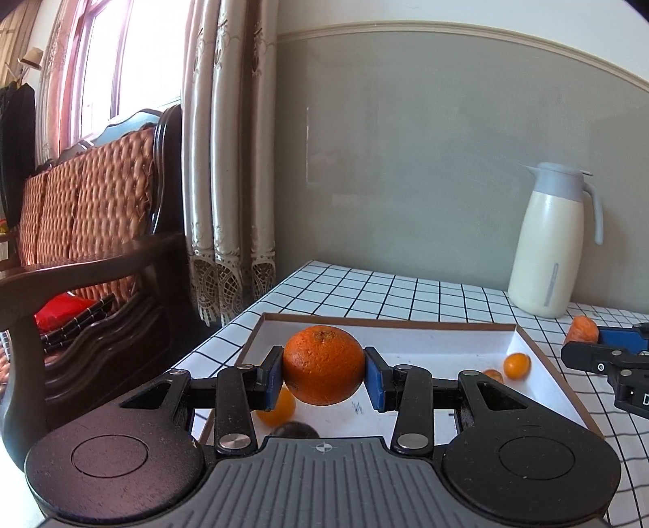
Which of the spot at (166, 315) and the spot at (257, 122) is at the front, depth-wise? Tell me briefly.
Closer: the spot at (257, 122)
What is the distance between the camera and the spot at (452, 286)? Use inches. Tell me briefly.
Roughly 22.9 inches from the viewpoint.
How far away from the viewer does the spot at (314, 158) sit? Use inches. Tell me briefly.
Estimated at 25.3 inches.
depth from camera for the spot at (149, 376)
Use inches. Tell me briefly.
Roughly 24.6 inches from the viewpoint.
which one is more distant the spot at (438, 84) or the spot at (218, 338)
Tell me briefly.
That would be the spot at (438, 84).
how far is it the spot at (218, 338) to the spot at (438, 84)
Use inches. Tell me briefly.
Around 24.5 inches, point to point.
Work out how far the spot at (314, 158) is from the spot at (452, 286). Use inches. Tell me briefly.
They're about 16.0 inches apart.
